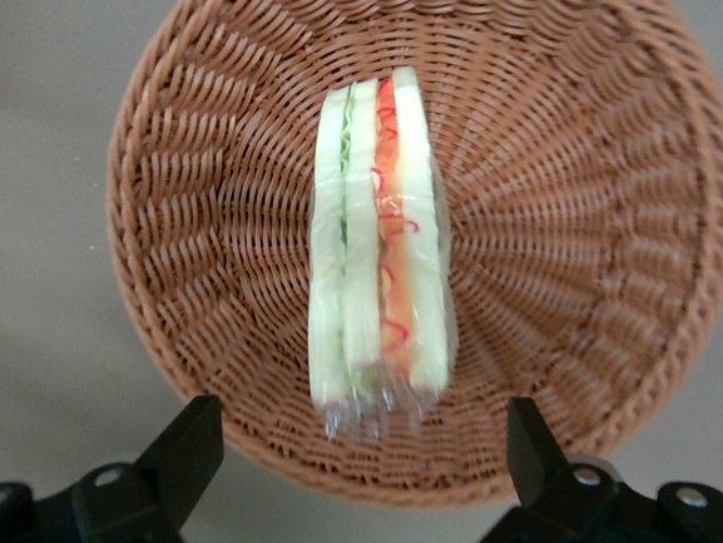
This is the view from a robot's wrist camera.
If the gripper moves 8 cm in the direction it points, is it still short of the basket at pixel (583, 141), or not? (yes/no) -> yes
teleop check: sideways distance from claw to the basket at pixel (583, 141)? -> right 10.5 cm
